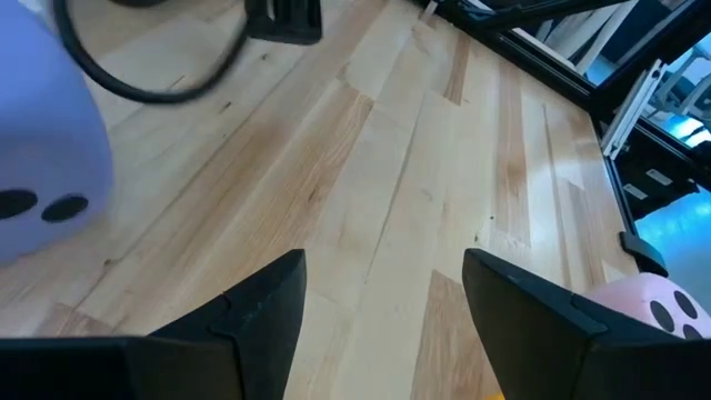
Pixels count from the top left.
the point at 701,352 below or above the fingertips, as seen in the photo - below
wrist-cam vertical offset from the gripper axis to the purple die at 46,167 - up: 2 cm
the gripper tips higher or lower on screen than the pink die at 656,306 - higher
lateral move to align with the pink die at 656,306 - right: 15 cm
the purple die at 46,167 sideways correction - left: 13 cm
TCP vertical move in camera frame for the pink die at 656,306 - down
